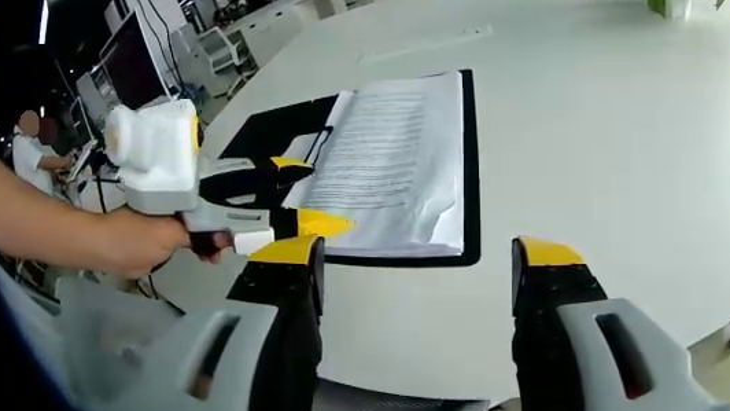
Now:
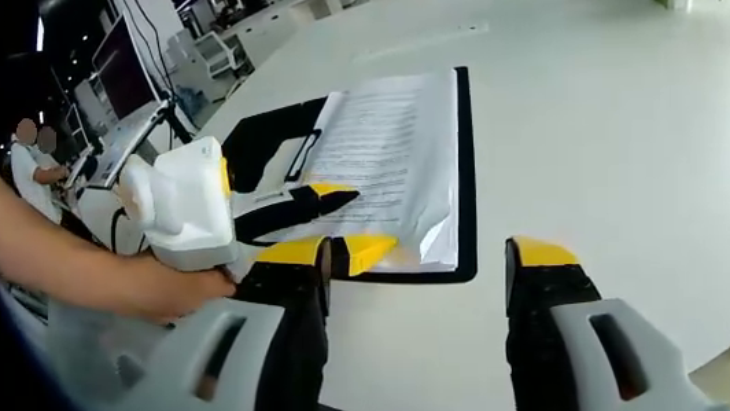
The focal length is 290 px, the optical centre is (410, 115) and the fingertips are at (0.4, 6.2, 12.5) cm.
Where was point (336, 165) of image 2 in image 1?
[348, 158]
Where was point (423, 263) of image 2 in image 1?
[430, 246]
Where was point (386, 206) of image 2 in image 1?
[394, 195]
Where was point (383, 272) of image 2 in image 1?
[391, 257]
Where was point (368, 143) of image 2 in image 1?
[378, 138]
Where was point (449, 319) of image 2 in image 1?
[454, 299]
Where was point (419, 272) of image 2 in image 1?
[426, 257]
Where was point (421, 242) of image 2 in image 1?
[427, 228]
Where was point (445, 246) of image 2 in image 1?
[450, 231]
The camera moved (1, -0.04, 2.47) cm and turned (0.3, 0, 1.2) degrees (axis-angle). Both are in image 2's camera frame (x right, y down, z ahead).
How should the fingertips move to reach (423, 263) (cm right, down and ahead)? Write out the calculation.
In image 1: (430, 246)
Lens distortion: too large to triangulate
Depth ≈ 19.9 cm
Right of the camera ≈ 0.9 cm
Down from the camera ≈ 11.1 cm
Offset = (right, down, depth) - fingertips = (0.9, 11.1, 19.9) - (0.4, 6.2, 12.5) = (0.5, 4.9, 7.4) cm
Would the fingertips close on that exact spot? no
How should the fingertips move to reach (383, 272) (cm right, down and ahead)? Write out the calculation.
In image 1: (391, 257)
Lens distortion: too large to triangulate
Depth ≈ 21.2 cm
Right of the camera ≈ -2.2 cm
Down from the camera ≈ 12.8 cm
Offset = (right, down, depth) - fingertips = (-2.2, 12.8, 21.2) - (0.4, 6.2, 12.5) = (-2.6, 6.6, 8.7) cm
Would the fingertips close on that exact spot? no
